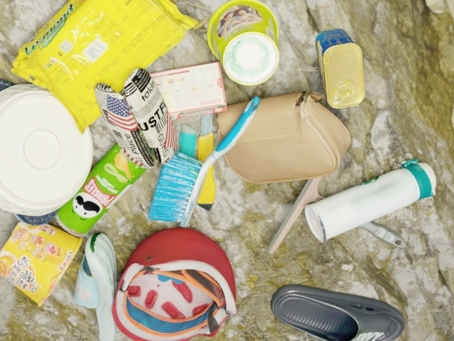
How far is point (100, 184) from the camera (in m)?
1.102
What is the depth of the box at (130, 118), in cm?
101.9
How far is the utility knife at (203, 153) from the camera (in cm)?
115.9
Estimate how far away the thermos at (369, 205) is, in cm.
115.1
